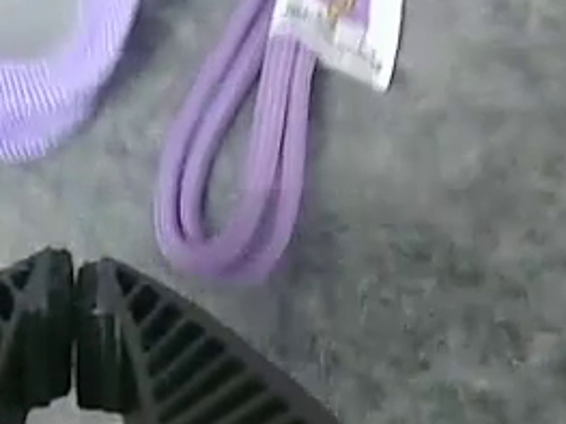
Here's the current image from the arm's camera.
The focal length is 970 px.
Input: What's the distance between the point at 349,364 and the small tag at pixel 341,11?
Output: Looks like 0.074 meters.
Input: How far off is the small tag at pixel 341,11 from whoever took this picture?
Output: Roughly 0.214 meters.
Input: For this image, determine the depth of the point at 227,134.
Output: I'd estimate 0.210 meters.
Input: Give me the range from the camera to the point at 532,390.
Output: The point at 532,390 sits about 0.200 meters away.
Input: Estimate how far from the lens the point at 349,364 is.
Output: 0.200 meters or so.
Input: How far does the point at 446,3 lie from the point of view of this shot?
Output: Its depth is about 0.218 meters.
